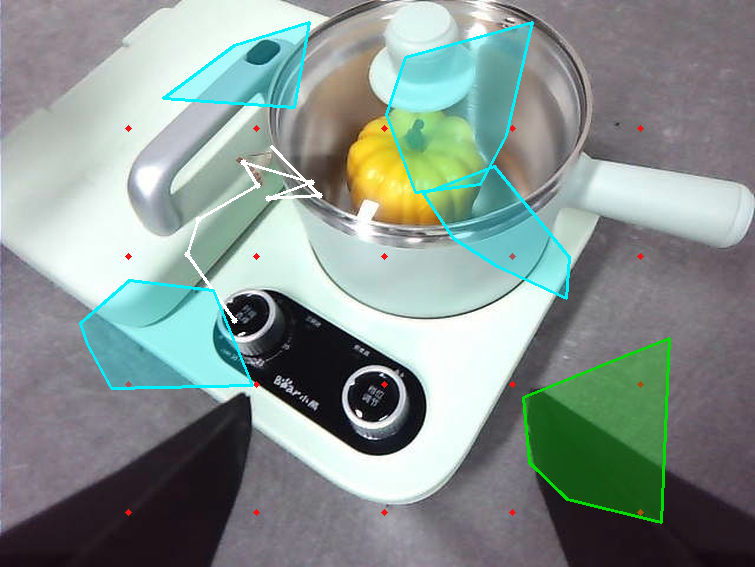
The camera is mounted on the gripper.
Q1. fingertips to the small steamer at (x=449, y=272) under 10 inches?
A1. Yes

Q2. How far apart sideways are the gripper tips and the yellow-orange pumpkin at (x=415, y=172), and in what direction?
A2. 0.6 inches to the right

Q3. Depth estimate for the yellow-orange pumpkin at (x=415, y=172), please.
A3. 11.5 inches

